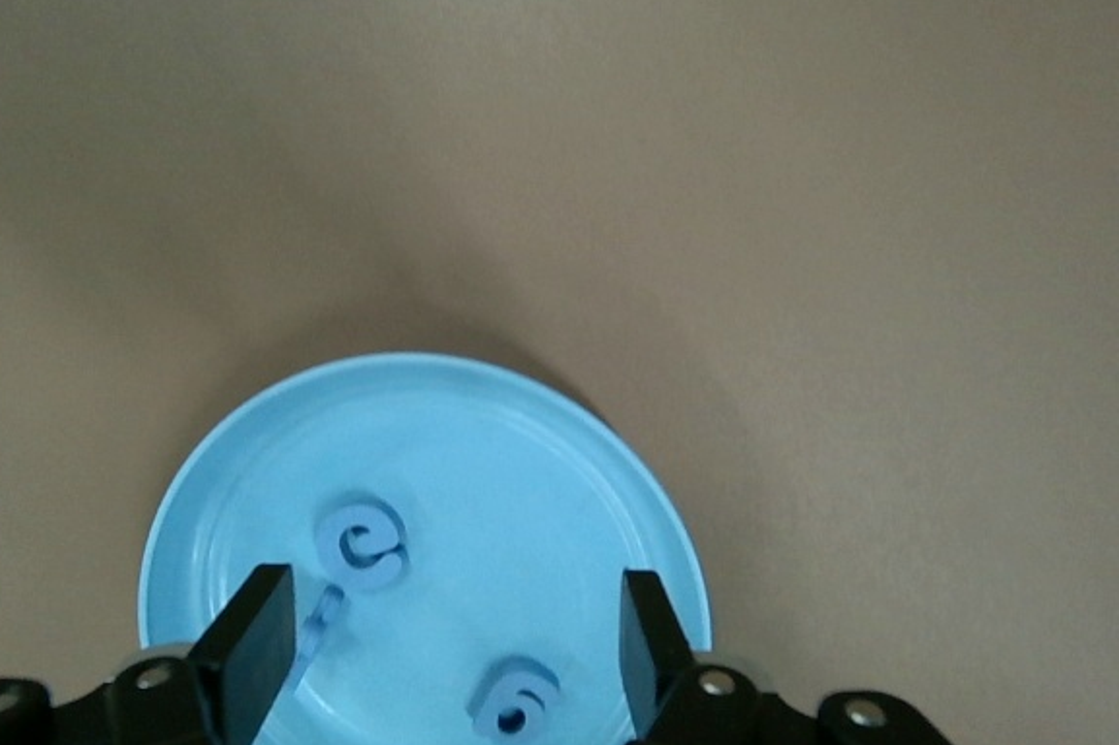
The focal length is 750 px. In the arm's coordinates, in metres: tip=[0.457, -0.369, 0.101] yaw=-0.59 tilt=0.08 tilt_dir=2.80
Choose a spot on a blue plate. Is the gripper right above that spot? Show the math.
Blue plate: pixel (526, 507)
Spot straight below the gripper: (497, 481)
Gap right in the image ~ 0.011 m
Gap up in the image ~ -0.009 m
Image right, in the arm's axes = (cos(yaw), sin(yaw)) = (cos(-0.59), sin(-0.59)) = (0.831, -0.556)
Image up, in the arm's axes = (-sin(yaw), cos(yaw)) = (0.556, 0.831)
Move = gap right * image right + gap up * image up = 0.011 * (0.831, -0.556) + (-0.009) * (0.556, 0.831) = (0.004, -0.014) m
Target = tip + move = (0.457, -0.369) + (0.004, -0.014) = (0.461, -0.383) m
Distance to move = sqrt(0.004**2 + (-0.014)**2) = 0.015 m
Lined up (within 0.02 m)? 0.015 < 0.02, so yes
